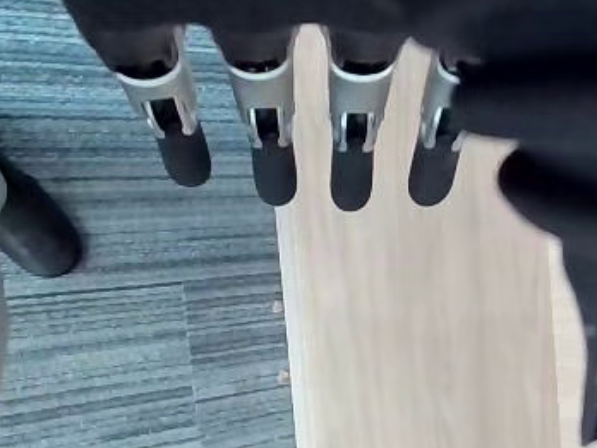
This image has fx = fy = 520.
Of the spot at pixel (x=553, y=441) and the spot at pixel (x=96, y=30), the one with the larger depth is the spot at pixel (x=553, y=441).
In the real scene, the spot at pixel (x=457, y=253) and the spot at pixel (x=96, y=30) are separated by 59 cm, point to point.
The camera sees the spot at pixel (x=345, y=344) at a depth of 58 cm.
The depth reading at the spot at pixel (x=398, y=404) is 59 cm.
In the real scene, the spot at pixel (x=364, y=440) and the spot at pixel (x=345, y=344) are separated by 12 cm, point to point.
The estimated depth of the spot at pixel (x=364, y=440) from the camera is 57 cm.
